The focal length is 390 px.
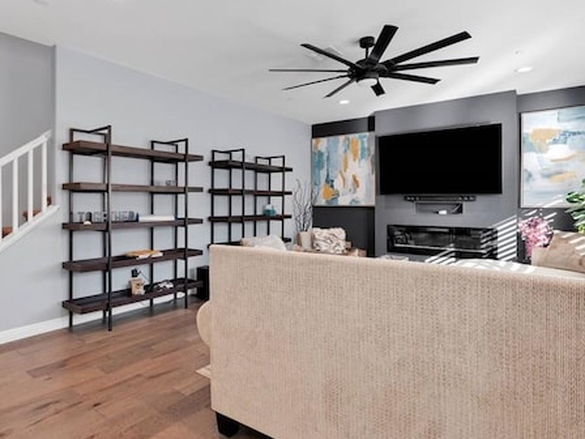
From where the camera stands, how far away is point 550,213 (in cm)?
524

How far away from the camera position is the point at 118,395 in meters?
2.23

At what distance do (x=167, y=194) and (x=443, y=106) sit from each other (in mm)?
4044

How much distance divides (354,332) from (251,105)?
4632 mm

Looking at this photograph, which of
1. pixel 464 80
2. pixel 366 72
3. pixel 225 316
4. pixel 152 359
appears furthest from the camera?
pixel 464 80

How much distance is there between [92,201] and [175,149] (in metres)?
1.12

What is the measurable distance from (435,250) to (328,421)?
479cm

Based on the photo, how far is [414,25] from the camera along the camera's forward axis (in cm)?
312

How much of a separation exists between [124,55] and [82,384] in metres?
2.86

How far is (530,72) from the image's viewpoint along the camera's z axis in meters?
4.44

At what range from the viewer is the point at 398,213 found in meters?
6.14

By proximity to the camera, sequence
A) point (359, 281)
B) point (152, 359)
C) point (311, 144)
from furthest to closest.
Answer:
point (311, 144) → point (152, 359) → point (359, 281)

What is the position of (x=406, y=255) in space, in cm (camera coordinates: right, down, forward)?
(169, 53, 611)

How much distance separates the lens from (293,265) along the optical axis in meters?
1.55

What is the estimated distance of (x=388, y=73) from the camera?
3.38 metres

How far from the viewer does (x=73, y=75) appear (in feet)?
11.0

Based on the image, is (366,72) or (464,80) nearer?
(366,72)

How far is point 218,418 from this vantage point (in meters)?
1.87

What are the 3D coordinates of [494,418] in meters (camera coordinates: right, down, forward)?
(0.58, 0.57, 1.23)

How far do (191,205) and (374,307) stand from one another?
11.9 ft

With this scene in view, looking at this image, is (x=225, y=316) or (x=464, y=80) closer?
(x=225, y=316)

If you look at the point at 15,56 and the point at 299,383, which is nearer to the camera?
the point at 299,383

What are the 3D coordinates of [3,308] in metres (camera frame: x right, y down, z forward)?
(-2.33, 0.72, 2.94)
